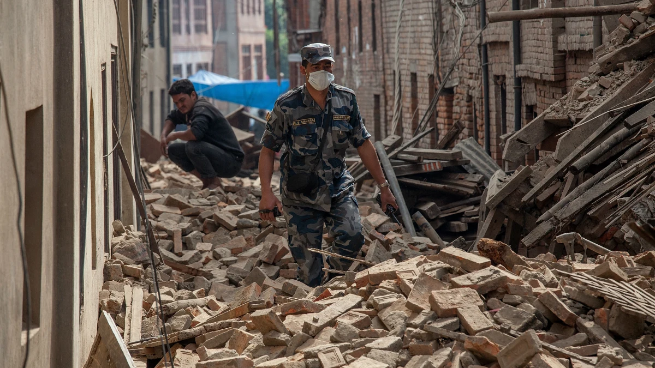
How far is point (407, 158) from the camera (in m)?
19.031
